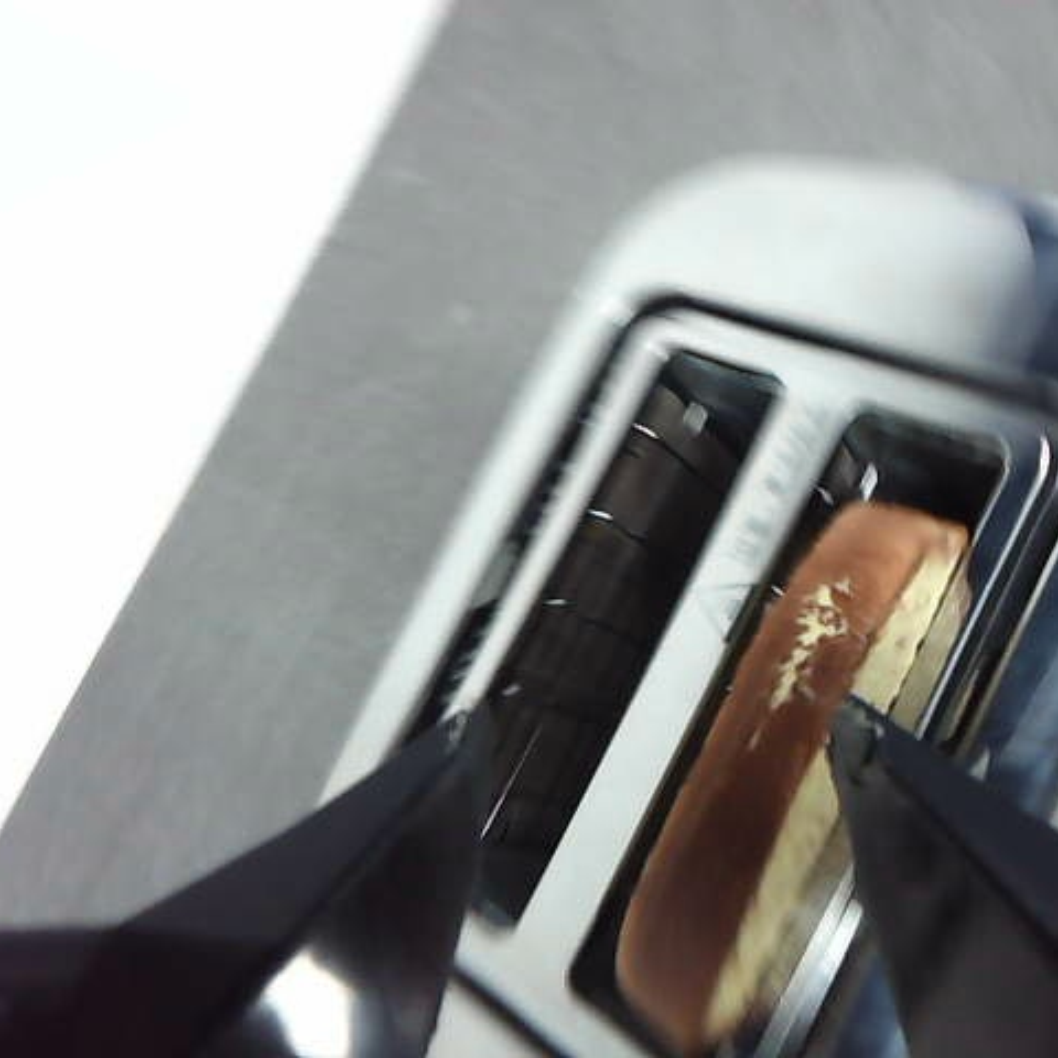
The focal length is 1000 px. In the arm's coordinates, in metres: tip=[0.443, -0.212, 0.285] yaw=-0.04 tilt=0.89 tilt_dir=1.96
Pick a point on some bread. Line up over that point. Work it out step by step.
Bread: pixel (752, 814)
Where the gripper would land: (787, 785)
Gap right in the image ~ -0.006 m
Gap up in the image ~ -0.004 m
Image right, in the arm's axes = (cos(yaw), sin(yaw)) = (cos(-0.04), sin(-0.04)) = (0.999, -0.040)
Image up, in the arm's axes = (-sin(yaw), cos(yaw)) = (0.040, 0.999)
Move = gap right * image right + gap up * image up = -0.006 * (0.999, -0.040) + (-0.004) * (0.040, 0.999) = (-0.006, -0.004) m
New position = tip + move = (0.443, -0.212) + (-0.006, -0.004) = (0.437, -0.216) m
Distance to move = sqrt((-0.006)**2 + (-0.004)**2) = 0.007 m
Already lined up (within 0.02 m)? 0.007 < 0.02, so yes
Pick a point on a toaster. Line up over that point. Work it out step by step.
Toaster: pixel (796, 340)
Where the gripper would land: (787, 785)
Gap right in the image ~ -0.002 m
Gap up in the image ~ 0.111 m
Image right, in the arm's axes = (cos(yaw), sin(yaw)) = (cos(-0.04), sin(-0.04)) = (0.999, -0.040)
Image up, in the arm's axes = (-sin(yaw), cos(yaw)) = (0.040, 0.999)
Move = gap right * image right + gap up * image up = -0.002 * (0.999, -0.040) + 0.111 * (0.040, 0.999) = (0.002, 0.111) m
New position = tip + move = (0.443, -0.212) + (0.002, 0.111) = (0.445, -0.101) m
Distance to move = sqrt(0.002**2 + 0.111**2) = 0.111 m
Already lined up (within 0.02 m)? 0.111 >= 0.02, so no
